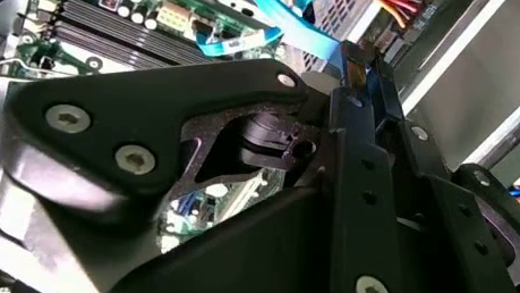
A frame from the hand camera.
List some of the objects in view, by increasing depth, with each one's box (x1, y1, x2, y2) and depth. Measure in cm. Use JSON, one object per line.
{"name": "green circuit board", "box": [16, 36, 97, 77], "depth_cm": 30.9}
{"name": "green circuit board", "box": [157, 169, 284, 251], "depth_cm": 43.0}

